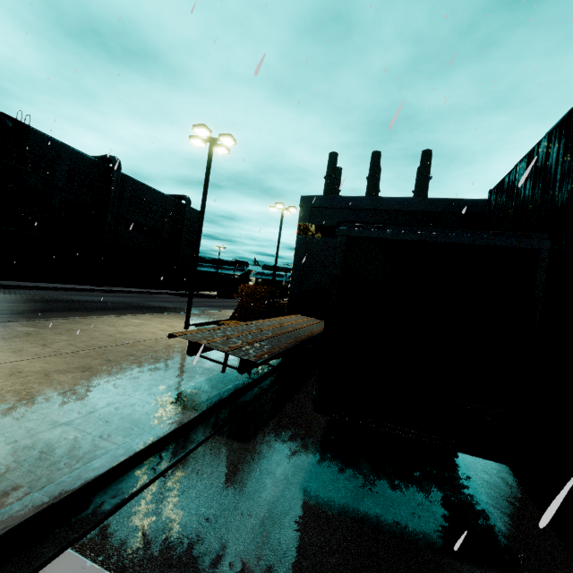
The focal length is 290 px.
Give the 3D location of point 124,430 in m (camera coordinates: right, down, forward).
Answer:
(-2.73, 2.42, 4.82)

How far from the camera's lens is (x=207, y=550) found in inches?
125

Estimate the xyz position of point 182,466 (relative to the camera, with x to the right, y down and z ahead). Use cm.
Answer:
(-164, 283, 449)

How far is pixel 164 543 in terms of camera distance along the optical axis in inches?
125

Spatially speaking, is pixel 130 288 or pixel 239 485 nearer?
pixel 239 485

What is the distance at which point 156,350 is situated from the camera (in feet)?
32.8

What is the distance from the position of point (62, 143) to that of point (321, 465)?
39348 millimetres

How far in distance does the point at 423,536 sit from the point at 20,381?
793 centimetres

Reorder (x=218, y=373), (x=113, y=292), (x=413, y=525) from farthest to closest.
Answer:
(x=113, y=292), (x=218, y=373), (x=413, y=525)

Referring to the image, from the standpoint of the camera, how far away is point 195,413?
5.71 meters

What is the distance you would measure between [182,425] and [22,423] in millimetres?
2458

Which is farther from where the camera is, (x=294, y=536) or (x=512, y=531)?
(x=512, y=531)

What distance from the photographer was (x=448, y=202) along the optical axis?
826 inches

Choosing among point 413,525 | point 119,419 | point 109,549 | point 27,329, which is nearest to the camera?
point 109,549

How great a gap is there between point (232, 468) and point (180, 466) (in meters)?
0.81

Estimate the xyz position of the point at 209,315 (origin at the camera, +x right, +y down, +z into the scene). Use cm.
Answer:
(-575, 219, 2153)

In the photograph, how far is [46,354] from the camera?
7.96m

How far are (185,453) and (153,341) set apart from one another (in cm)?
741

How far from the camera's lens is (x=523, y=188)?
28.7 ft

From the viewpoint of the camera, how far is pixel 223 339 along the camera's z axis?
21.6 ft

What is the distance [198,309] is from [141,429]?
23.1 meters

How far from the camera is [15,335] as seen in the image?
9.48 m

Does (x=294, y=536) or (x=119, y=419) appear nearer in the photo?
(x=294, y=536)
